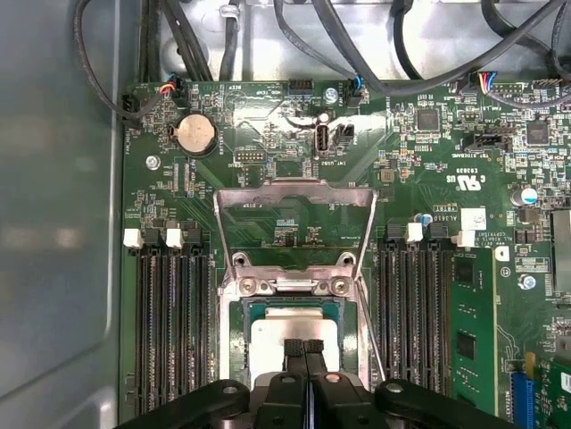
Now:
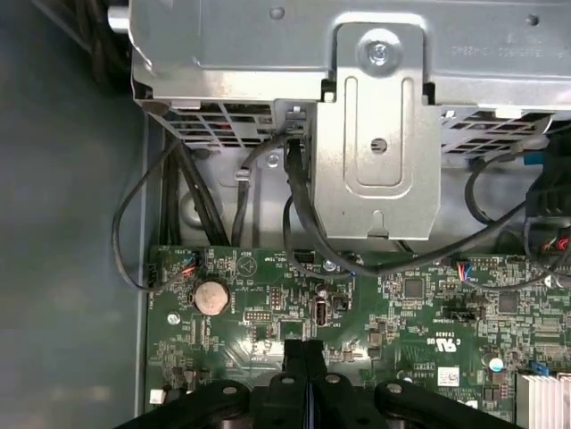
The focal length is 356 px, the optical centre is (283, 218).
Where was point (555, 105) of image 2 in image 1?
out of view
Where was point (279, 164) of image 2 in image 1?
[270, 1]
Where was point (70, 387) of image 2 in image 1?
[12, 149]
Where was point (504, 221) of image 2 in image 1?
[531, 21]
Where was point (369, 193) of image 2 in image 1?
out of view
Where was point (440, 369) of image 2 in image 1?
[463, 211]
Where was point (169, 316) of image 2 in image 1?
[148, 160]
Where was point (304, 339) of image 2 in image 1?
[305, 179]
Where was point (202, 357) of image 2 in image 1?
[186, 205]
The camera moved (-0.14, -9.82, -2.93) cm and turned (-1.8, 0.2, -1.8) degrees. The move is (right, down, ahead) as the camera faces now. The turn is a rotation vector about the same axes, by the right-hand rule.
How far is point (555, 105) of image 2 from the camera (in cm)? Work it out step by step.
Same point in image 1: out of view, so can't triangulate
Depth ≈ 14.0 cm
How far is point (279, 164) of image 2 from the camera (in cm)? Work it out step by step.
Same point in image 1: (270, 1)
Lens distortion: small
Corrected for the turn = (270, 1) rotated by (1.8, -0.2, 1.8) degrees = (276, -15)
Disparity in y = -15 − 164 = -179 px
Pixels from centre = -15 − 218 = -233 px
Depth = (focal length × move down − pixels from centre × move ahead) / disparity = (356 × (-9.82) − (-233) × (-2.93)) / (-179) = (-3495.92 − 682.69) / (-179) = -4178.61 / (-179) = 23.3 cm
